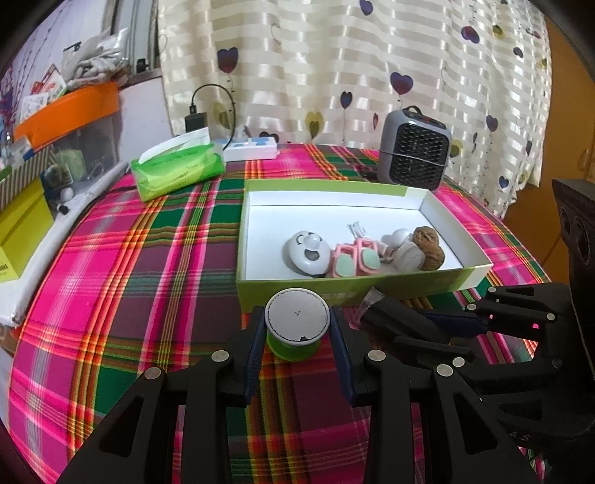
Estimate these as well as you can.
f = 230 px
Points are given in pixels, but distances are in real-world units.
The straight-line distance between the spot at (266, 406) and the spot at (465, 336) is 5.3 inches.
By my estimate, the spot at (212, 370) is 2.7 inches from the camera.
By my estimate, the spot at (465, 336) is 4.5 inches from the camera.
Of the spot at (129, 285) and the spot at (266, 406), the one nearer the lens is the spot at (266, 406).
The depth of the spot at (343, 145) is 20.5 inches.
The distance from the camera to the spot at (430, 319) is 5.1 inches.
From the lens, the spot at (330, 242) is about 8.8 inches away.
